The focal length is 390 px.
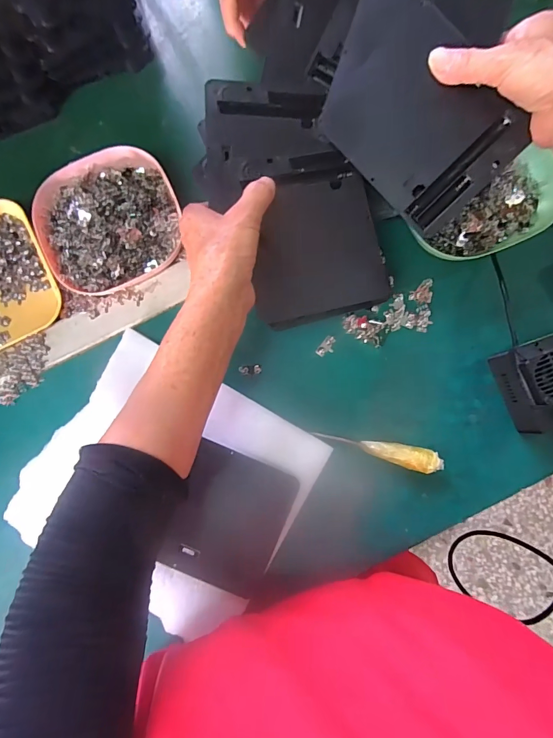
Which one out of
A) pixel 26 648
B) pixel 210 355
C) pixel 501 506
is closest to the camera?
pixel 26 648

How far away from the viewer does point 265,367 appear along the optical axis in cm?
37.5

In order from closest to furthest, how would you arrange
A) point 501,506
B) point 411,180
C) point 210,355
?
point 210,355 → point 411,180 → point 501,506

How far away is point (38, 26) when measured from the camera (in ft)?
1.142

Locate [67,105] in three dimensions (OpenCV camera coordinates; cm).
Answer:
(-22.9, -28.7, 42.8)

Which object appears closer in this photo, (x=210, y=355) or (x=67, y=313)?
(x=210, y=355)

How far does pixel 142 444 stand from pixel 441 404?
0.906ft

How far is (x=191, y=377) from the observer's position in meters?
0.260

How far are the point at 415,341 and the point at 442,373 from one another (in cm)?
4.0

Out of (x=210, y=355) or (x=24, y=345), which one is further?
(x=24, y=345)

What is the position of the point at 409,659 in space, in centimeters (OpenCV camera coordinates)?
(7.8, 16.9, 22.5)

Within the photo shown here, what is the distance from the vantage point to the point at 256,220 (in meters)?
0.289

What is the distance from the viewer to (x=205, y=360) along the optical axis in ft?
0.873

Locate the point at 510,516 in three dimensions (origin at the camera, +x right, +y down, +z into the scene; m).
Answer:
(0.625, 0.395, 1.046)

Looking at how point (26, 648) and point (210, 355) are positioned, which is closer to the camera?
point (26, 648)

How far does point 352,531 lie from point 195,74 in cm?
49.4

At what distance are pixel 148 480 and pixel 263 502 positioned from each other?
0.141 meters

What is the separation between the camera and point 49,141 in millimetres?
420

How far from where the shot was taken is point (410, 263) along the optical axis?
0.379 meters

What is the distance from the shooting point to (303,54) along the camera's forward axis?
36.9cm

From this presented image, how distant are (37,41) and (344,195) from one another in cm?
32.1

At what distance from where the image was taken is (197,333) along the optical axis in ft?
0.853

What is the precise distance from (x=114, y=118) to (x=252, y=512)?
435 millimetres
